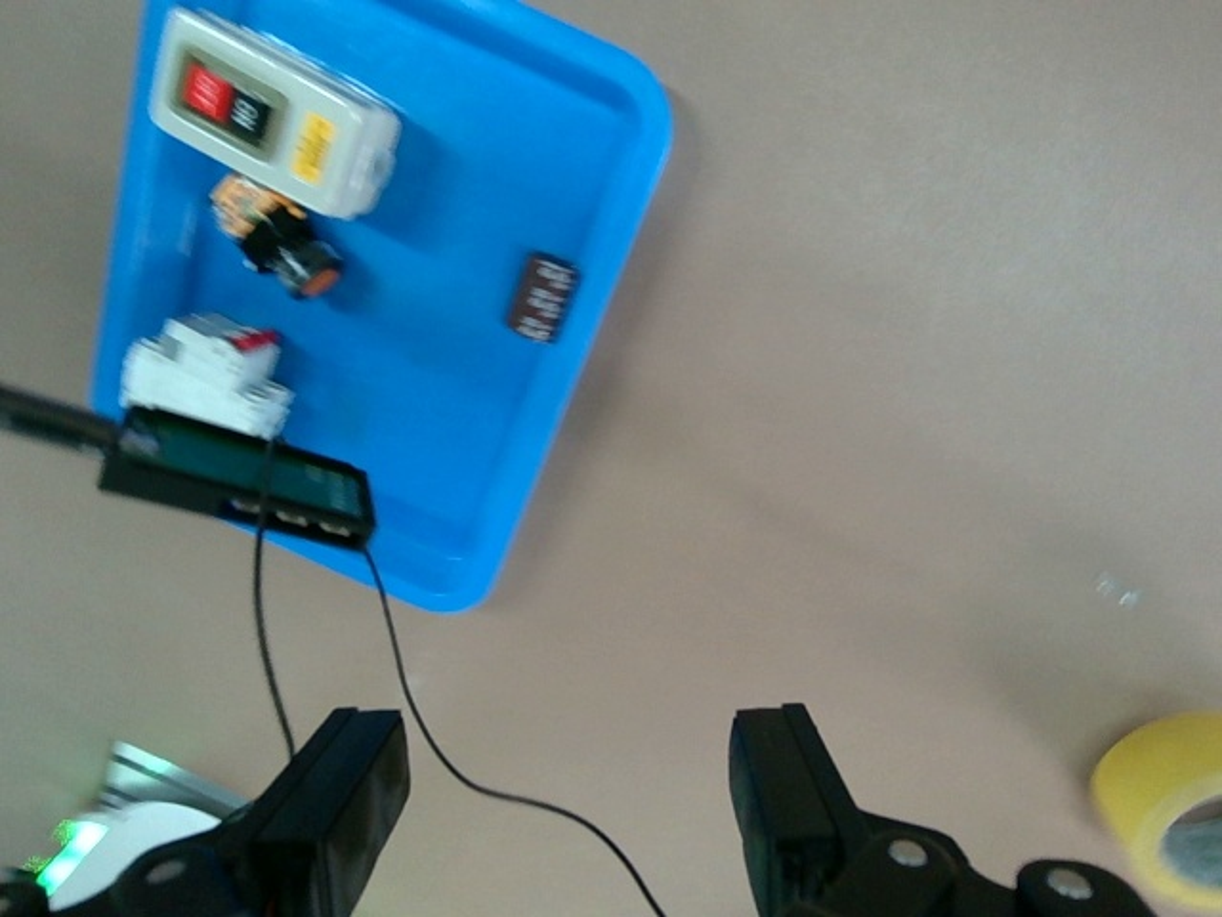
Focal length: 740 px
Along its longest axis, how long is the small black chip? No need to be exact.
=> 4 cm.
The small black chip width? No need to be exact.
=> 3 cm.
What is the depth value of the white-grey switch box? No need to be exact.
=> 34 cm.
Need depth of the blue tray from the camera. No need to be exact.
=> 44 cm.
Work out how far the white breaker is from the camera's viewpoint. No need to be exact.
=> 42 cm.
